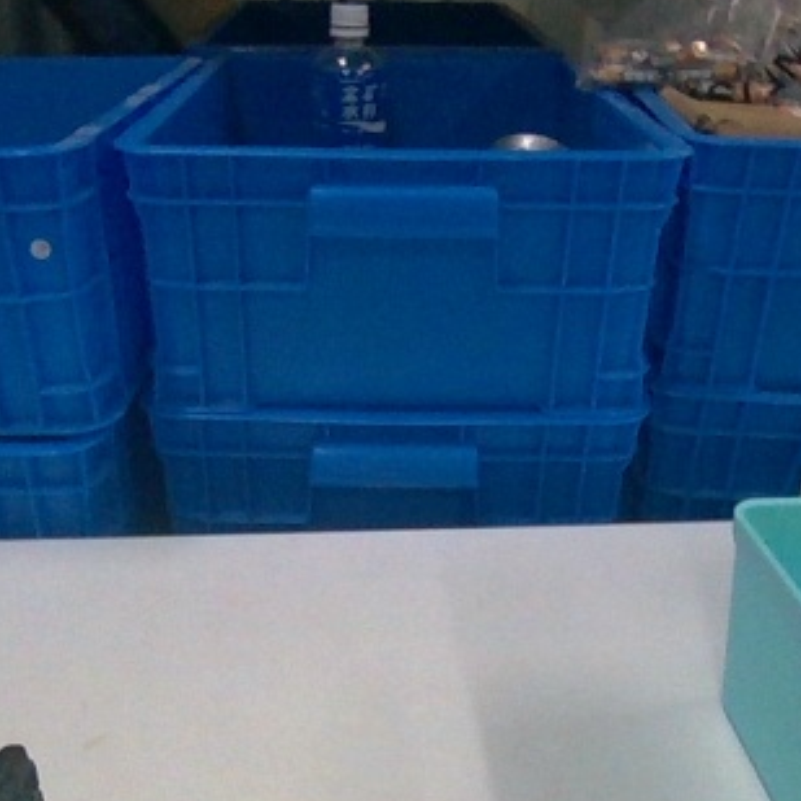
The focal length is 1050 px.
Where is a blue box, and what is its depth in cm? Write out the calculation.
Pixel: (250, 470)
Endpoints: (164, 470), (623, 470)
Size in the image = 623 - 164 = 459 px
Actual size ≈ 29.2 cm
Distance = focal length * actual size / size in the image = 1050 * 29.2 / 459 = 66.8 cm
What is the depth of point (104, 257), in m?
0.58
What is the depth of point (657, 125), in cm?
64.5
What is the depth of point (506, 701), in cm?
49.0
